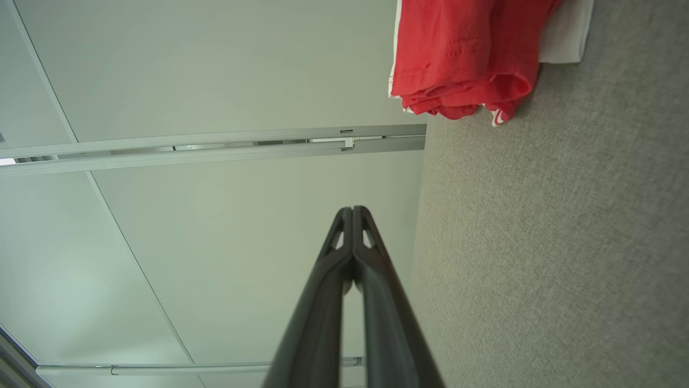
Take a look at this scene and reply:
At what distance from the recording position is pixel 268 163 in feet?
2.182

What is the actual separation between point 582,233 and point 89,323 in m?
1.302

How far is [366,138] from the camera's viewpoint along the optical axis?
67.7cm

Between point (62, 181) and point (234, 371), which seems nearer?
point (62, 181)

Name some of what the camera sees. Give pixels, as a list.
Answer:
- garment (462, 54)

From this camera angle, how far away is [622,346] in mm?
128

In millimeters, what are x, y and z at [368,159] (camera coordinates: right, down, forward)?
(65, -85, 701)

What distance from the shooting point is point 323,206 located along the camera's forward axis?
729 mm

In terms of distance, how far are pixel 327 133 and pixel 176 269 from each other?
601 millimetres

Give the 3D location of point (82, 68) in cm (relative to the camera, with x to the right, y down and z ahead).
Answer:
(-57.4, -27.0, 55.2)

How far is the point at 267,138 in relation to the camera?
0.636m

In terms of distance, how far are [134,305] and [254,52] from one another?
86.8cm

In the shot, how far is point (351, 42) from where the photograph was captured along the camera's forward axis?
1.880 feet

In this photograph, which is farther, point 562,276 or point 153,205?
point 153,205

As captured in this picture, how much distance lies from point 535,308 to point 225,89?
651 mm

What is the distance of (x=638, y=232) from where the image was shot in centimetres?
12.3

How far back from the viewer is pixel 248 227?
0.734 metres
